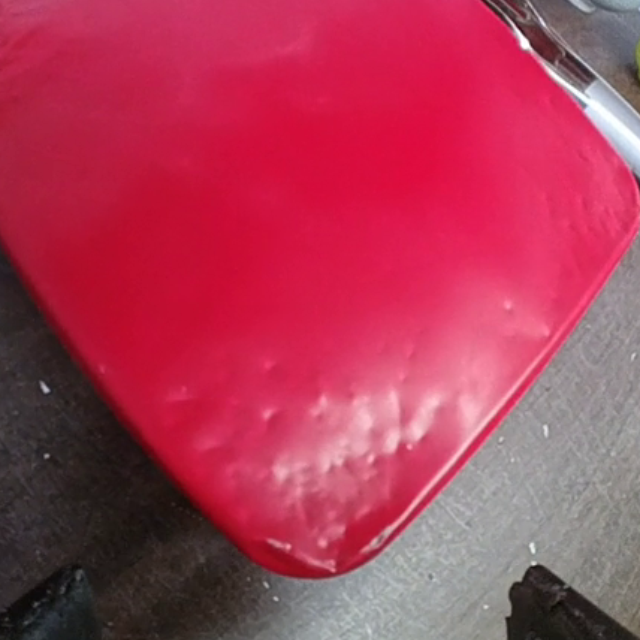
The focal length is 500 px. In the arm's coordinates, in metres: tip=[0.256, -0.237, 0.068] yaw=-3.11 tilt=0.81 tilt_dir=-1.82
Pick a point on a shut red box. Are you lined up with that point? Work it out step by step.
Shut red box: pixel (286, 237)
Going straight down, the gripper lands at: (250, 569)
Offset right in the picture ≈ -0.008 m, ignoring height (the point only appears right of the landing spot because of the viewpoint)
Offset up in the picture ≈ 0.075 m
Picture right, in the arm's axes = (cos(yaw), sin(yaw)) = (cos(-3.11), sin(-3.11)) = (-1.000, -0.032)
Picture up, in the arm's axes = (-sin(yaw), cos(yaw)) = (0.032, -1.000)
Move = offset right × picture right + offset up × picture up = -0.008 × (-1.000, -0.032) + 0.075 × (0.032, -1.000) = (0.010, -0.075) m
Goal = tip + move = (0.256, -0.237) + (0.010, -0.075) = (0.266, -0.312) m
Distance to move = √(0.010² + (-0.075)²) = 0.076 m
Lined up (within 0.02 m)? 0.076 ≥ 0.02, so no
